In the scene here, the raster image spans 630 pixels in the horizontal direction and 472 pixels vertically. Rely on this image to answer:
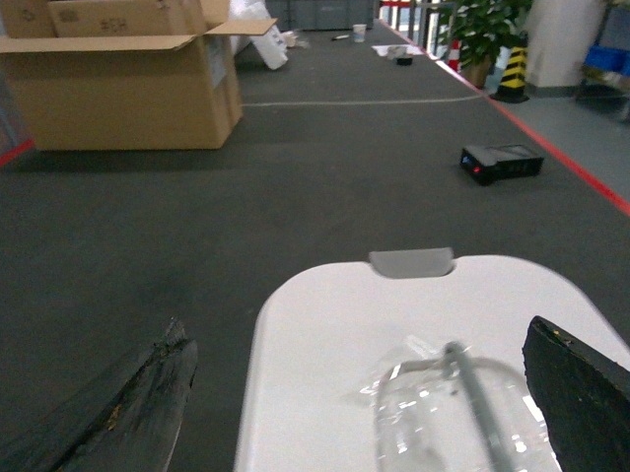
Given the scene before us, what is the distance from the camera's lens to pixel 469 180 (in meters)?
0.794

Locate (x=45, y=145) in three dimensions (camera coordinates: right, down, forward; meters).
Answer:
(-0.663, -0.224, 0.991)

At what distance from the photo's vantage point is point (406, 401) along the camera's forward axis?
0.726ft

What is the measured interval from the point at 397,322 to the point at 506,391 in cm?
7.6

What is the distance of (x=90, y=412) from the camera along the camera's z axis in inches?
2.68

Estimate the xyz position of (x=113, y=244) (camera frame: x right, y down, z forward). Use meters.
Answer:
(-0.327, 0.015, 0.650)

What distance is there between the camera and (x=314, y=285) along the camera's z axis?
11.80 inches

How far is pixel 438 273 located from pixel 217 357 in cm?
27.4

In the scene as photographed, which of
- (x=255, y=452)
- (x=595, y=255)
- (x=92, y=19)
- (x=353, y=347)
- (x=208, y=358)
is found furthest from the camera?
(x=92, y=19)

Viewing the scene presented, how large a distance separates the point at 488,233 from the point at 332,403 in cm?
50.7

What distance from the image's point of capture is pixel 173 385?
0.294ft

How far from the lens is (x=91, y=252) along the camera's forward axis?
63.3cm

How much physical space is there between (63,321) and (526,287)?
52.9 centimetres

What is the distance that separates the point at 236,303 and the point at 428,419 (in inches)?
13.91

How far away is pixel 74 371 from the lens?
0.440m

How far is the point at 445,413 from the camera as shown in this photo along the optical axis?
21.4 centimetres

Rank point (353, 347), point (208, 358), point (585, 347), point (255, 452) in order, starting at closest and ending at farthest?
point (585, 347) → point (255, 452) → point (353, 347) → point (208, 358)

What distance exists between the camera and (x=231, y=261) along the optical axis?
1.966 ft

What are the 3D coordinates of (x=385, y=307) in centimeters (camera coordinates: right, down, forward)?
(5.0, 5.1, 27.8)

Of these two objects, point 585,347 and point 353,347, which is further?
point 353,347

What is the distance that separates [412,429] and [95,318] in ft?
1.475

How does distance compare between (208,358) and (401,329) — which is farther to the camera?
(208,358)

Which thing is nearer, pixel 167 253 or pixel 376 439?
pixel 376 439
